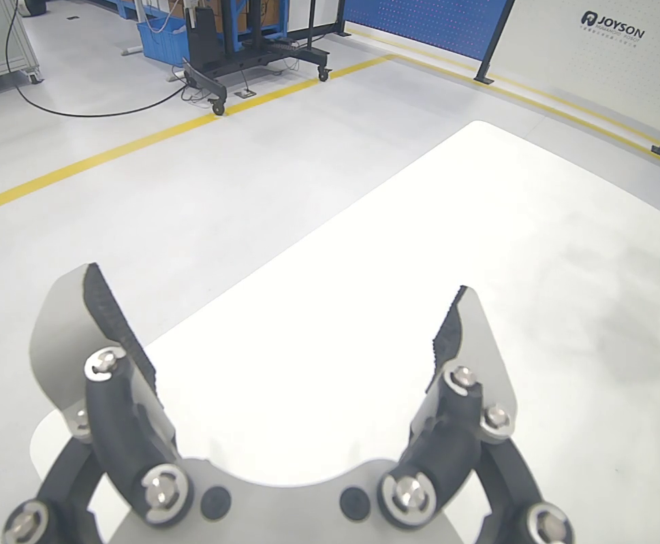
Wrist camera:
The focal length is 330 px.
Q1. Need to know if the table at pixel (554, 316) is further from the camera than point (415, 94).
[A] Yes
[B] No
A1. B

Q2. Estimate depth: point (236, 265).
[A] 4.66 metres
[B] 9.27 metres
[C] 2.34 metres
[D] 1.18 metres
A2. D

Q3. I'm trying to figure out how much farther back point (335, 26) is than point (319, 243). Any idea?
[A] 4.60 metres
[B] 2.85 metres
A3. B

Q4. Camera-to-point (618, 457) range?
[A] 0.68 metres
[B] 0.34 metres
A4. B

